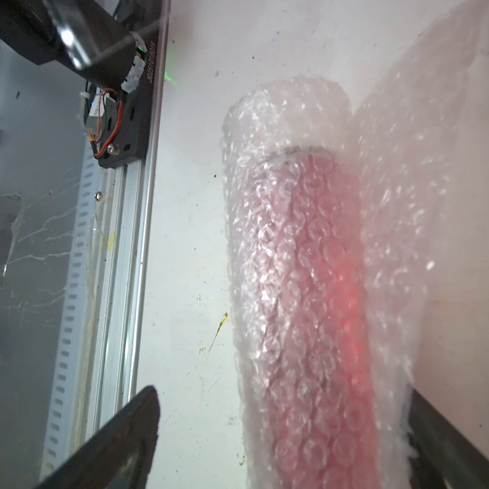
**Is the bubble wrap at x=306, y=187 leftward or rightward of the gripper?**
Right

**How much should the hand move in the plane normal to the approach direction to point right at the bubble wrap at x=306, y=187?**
Right: 1.0 centimeters, up: 5.5 centimeters

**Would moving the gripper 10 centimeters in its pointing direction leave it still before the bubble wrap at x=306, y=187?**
Nope

